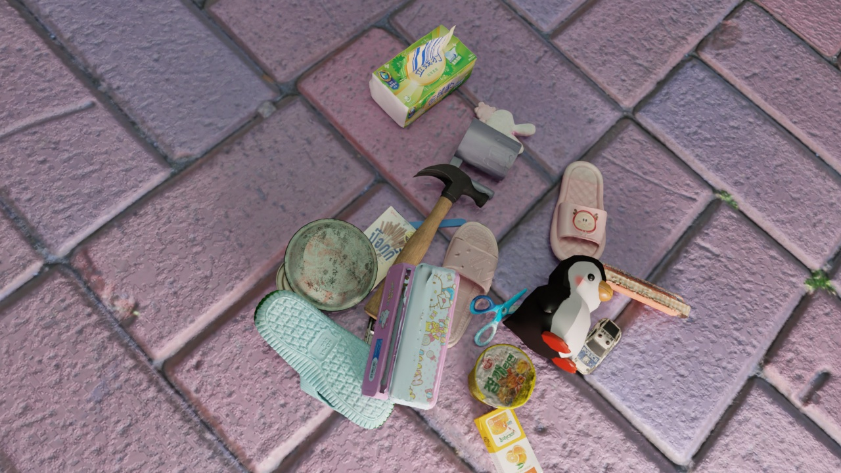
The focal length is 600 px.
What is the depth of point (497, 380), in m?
0.920
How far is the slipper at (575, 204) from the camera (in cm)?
113.4
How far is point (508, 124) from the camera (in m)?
1.165
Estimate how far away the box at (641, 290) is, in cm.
109.9
